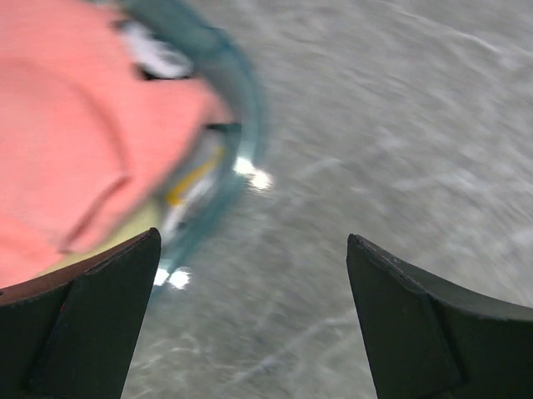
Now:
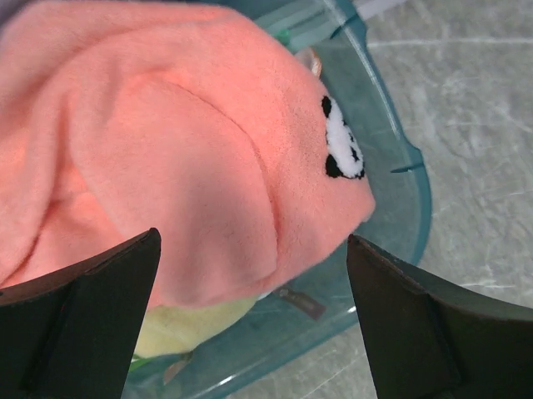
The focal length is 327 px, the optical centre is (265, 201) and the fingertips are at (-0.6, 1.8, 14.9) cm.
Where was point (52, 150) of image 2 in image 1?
out of view
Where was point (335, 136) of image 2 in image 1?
[139, 48]
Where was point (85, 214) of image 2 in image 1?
out of view
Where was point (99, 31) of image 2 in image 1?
out of view
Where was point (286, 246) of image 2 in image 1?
[134, 154]
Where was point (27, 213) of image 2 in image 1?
out of view
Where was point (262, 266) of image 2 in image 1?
[108, 178]
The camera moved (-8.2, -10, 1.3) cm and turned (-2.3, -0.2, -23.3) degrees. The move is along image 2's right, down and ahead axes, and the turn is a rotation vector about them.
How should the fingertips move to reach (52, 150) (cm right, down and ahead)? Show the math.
Same point in image 1: out of view, so can't triangulate
Estimated depth ≈ 18.6 cm
Right of the camera ≈ -12.3 cm
Down from the camera ≈ -3.0 cm
Offset = (right, down, depth) - fingertips = (-12.3, -3.0, 18.6) - (-0.6, 1.8, 14.9) = (-11.7, -4.8, 3.7) cm
If I closed now, would that point be between the fingertips? no
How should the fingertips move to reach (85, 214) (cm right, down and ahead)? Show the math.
Same point in image 1: out of view, so can't triangulate
Estimated depth ≈ 20.6 cm
Right of the camera ≈ -11.5 cm
Down from the camera ≈ 0.8 cm
Offset = (right, down, depth) - fingertips = (-11.5, 0.8, 20.6) - (-0.6, 1.8, 14.9) = (-10.9, -1.0, 5.7) cm
If I closed now, would that point be between the fingertips? no
